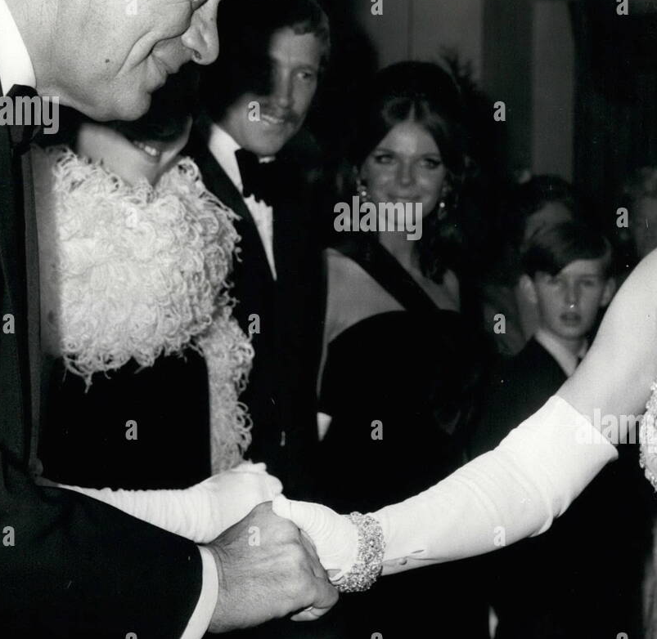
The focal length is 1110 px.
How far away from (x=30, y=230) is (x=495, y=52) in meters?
4.54

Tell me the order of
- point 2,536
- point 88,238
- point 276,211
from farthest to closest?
point 276,211
point 88,238
point 2,536

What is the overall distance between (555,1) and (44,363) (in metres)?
5.75

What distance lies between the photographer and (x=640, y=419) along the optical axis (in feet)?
5.98

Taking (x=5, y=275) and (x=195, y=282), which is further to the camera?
(x=195, y=282)

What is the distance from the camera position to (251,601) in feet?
5.17

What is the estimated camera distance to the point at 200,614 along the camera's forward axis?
1.50m

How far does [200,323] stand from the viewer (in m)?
2.06

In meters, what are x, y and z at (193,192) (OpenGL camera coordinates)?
(-0.25, 0.24, -2.09)

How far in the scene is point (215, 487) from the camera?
1943 millimetres

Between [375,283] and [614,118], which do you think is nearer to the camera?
[375,283]

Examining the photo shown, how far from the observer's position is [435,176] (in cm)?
282

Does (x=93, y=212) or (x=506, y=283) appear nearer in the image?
(x=93, y=212)

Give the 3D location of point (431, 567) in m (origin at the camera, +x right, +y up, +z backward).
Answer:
(0.23, -0.55, -2.50)

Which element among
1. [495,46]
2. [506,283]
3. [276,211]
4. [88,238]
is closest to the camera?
[88,238]

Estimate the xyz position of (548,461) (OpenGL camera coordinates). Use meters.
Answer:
(0.36, -0.23, -1.80)

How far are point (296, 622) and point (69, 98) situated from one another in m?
1.03

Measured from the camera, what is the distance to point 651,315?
1777 mm

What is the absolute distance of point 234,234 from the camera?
215cm

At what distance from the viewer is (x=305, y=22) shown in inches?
101

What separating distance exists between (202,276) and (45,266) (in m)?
0.28

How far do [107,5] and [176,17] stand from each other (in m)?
0.10

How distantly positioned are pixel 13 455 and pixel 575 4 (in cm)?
595
